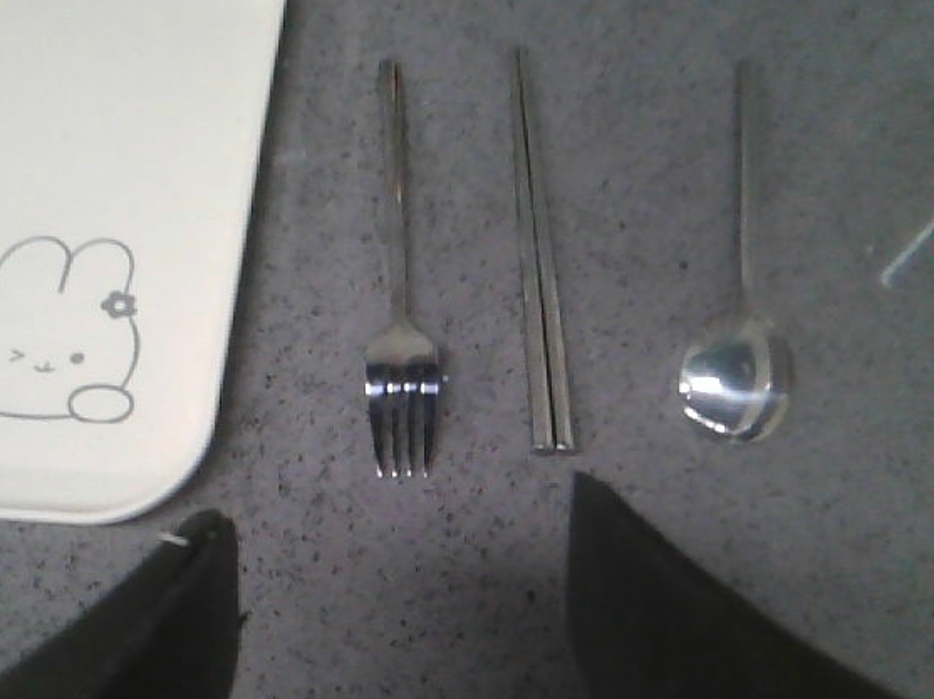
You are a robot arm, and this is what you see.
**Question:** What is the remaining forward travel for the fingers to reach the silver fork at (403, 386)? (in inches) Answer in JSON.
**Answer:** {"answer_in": 6.1}

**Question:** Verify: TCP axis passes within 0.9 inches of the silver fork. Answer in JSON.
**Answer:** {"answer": false}

